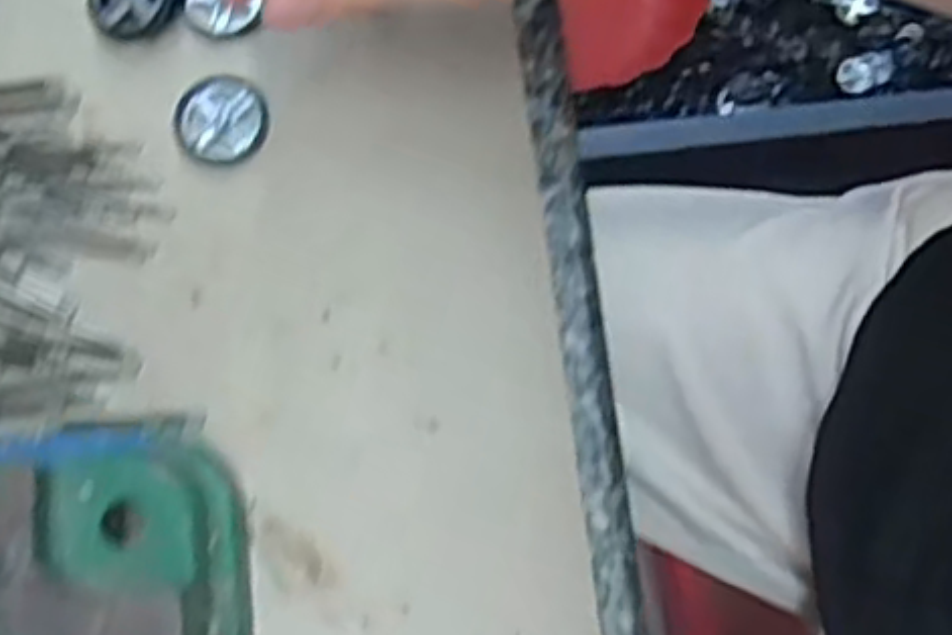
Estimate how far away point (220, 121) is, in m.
0.358
